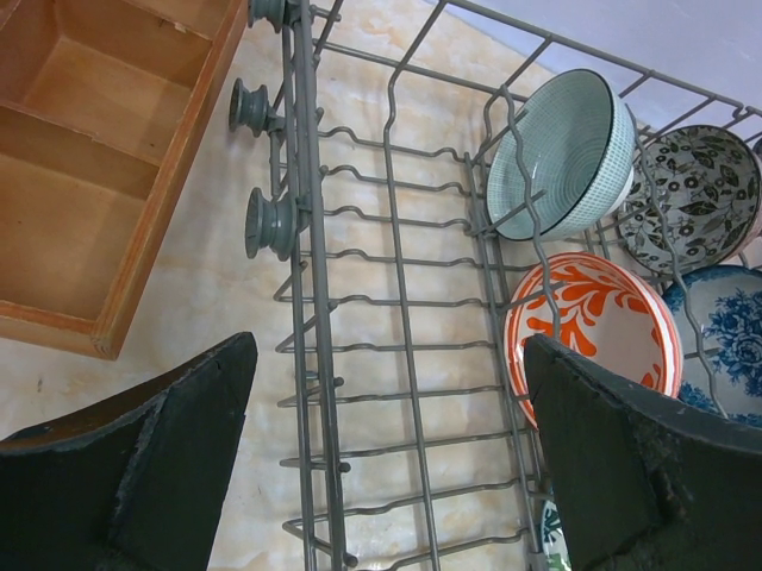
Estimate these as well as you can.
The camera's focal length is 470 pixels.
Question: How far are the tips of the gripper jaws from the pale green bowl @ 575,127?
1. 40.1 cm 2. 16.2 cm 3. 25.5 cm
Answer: 3.

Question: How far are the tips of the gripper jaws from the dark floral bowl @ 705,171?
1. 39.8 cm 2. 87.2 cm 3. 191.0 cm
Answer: 1.

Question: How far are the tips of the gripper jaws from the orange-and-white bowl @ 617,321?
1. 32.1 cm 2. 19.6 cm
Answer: 2.

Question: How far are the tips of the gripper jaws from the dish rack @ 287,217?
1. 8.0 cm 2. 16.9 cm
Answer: 1.

